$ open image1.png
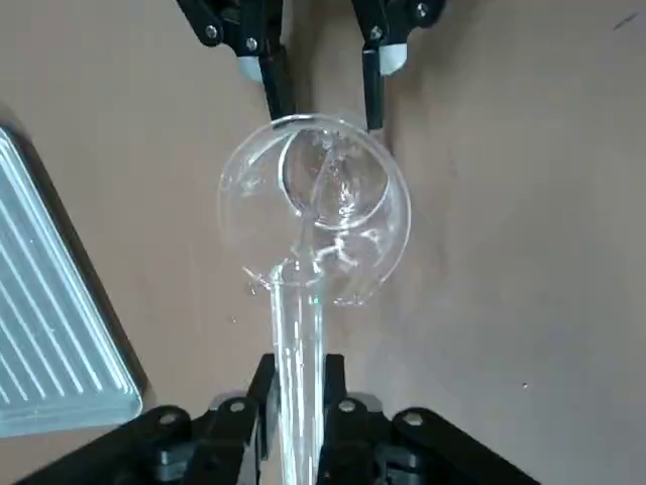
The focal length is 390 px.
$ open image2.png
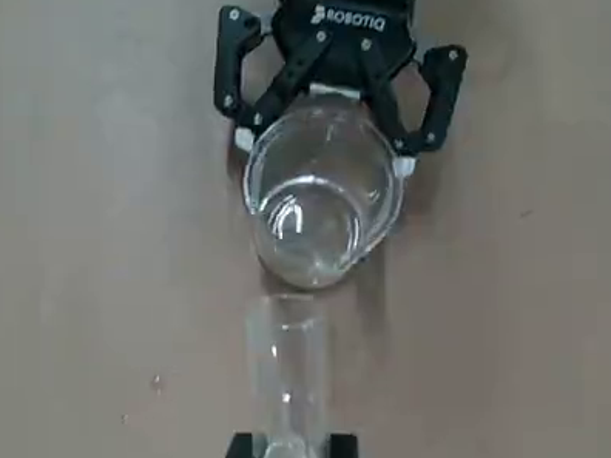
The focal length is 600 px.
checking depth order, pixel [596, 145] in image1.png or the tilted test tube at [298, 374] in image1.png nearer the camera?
tilted test tube at [298, 374] in image1.png
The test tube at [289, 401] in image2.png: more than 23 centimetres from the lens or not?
nope
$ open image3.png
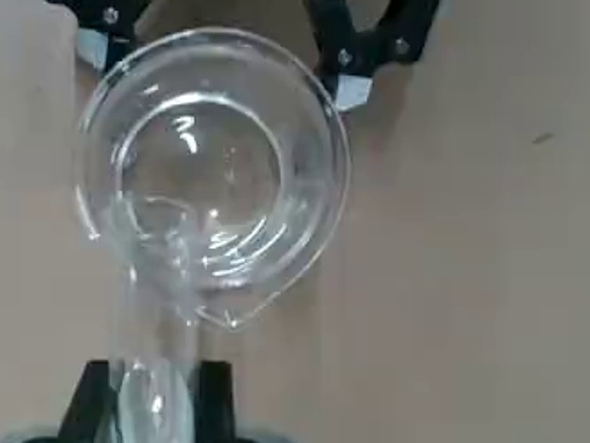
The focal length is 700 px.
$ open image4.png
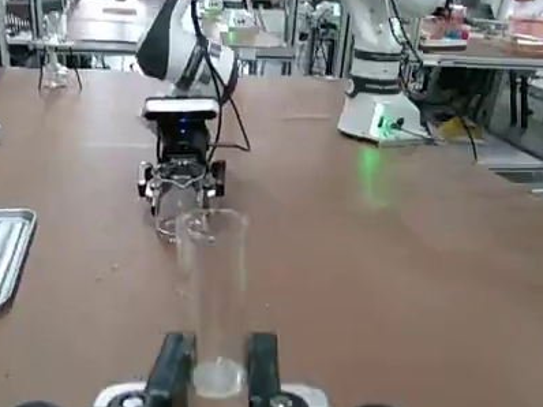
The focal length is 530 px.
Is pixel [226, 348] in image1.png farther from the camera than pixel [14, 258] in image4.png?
nope
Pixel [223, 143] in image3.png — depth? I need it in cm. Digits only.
23.2
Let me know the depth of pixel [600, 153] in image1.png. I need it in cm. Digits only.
22.3
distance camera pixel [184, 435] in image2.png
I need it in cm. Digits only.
34.9
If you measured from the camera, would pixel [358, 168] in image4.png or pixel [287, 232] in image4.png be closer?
pixel [287, 232] in image4.png
